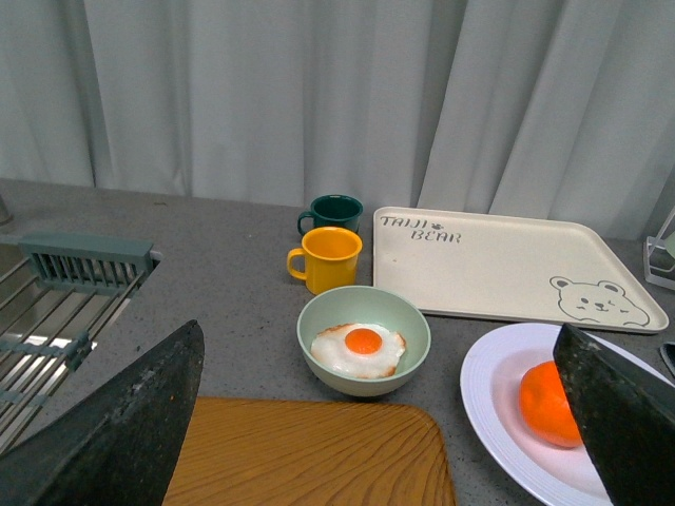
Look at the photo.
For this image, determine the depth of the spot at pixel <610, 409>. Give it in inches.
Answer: It's 3.2 inches away.
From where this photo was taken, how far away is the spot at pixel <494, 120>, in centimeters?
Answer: Roughly 65.3 centimeters from the viewpoint.
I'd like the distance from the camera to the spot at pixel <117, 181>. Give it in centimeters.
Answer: 77.7 centimeters or so.
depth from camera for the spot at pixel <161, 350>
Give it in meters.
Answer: Maybe 0.085 meters.
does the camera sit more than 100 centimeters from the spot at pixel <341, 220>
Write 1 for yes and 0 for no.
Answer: 0
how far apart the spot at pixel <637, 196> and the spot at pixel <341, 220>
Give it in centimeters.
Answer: It comes to 49.9 centimeters.
